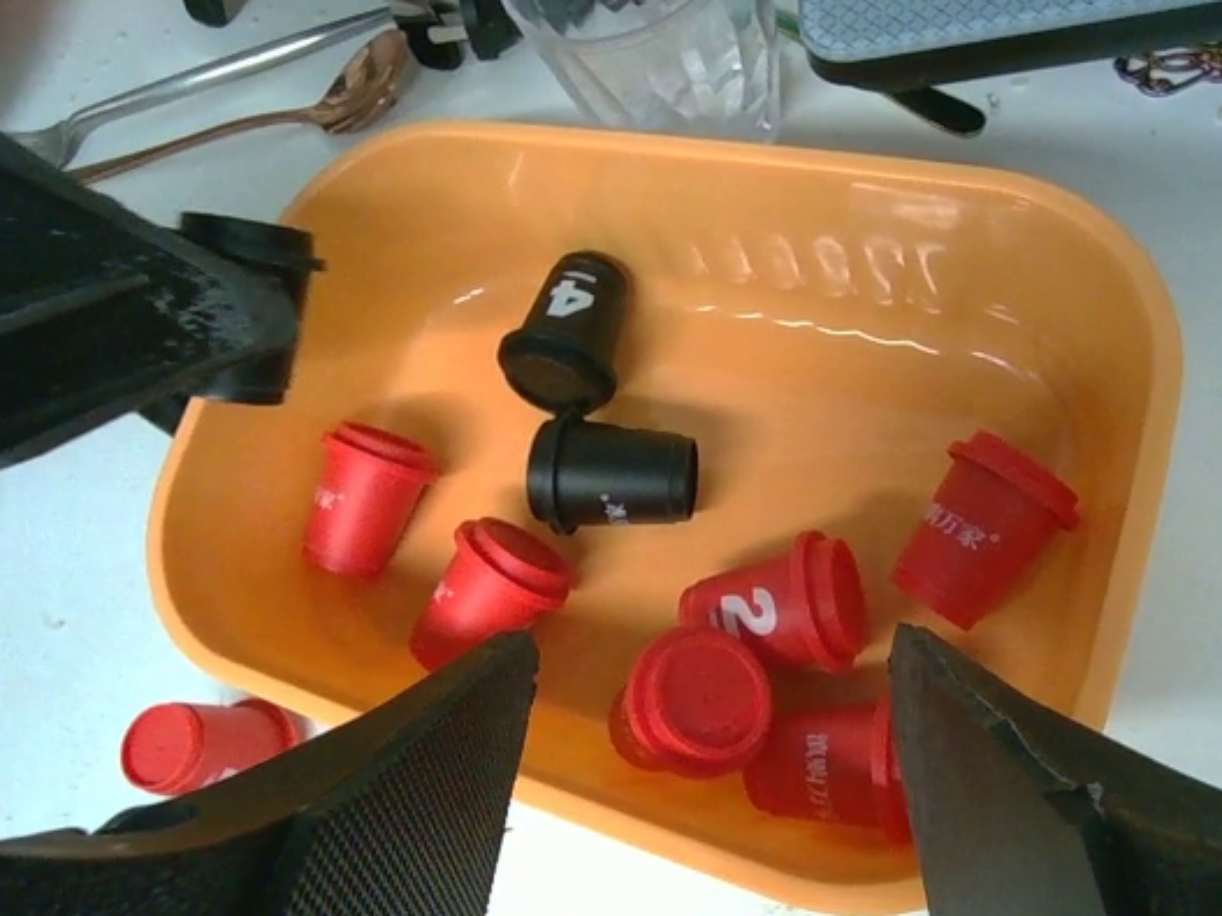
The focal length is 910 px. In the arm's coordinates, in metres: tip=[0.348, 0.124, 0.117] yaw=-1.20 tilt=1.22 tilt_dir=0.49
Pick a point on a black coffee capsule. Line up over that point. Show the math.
Black coffee capsule: at (594, 471)
Spot straight below the gripper: (783, 720)
Gap right in the picture ~ -0.051 m
Gap up in the picture ~ 0.070 m
Picture right, in the arm's axes = (cos(yaw), sin(yaw)) = (cos(-1.20), sin(-1.20)) = (0.362, -0.932)
Picture up, in the arm's axes = (-sin(yaw), cos(yaw)) = (0.932, 0.362)
Move = gap right * picture right + gap up * picture up = -0.051 * (0.362, -0.932) + 0.070 * (0.932, 0.362) = (0.047, 0.073) m
New position = tip + move = (0.348, 0.124) + (0.047, 0.073) = (0.395, 0.197) m
Length of the move = sqrt(0.047**2 + 0.073**2) = 0.087 m
Already lined up (within 0.02 m)? 0.087 >= 0.02, so no
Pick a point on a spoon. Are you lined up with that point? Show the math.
Spoon: at (362, 93)
Spot straight below the gripper: (783, 720)
Gap right in the picture ~ -0.156 m
Gap up in the picture ~ 0.241 m
Picture right, in the arm's axes = (cos(yaw), sin(yaw)) = (cos(-1.20), sin(-1.20)) = (0.362, -0.932)
Picture up, in the arm's axes = (-sin(yaw), cos(yaw)) = (0.932, 0.362)
Move = gap right * picture right + gap up * picture up = -0.156 * (0.362, -0.932) + 0.241 * (0.932, 0.362) = (0.168, 0.233) m
New position = tip + move = (0.348, 0.124) + (0.168, 0.233) = (0.516, 0.357) m
Length of the move = sqrt(0.168**2 + 0.233**2) = 0.287 m
Lined up (within 0.02 m)? 0.287 >= 0.02, so no
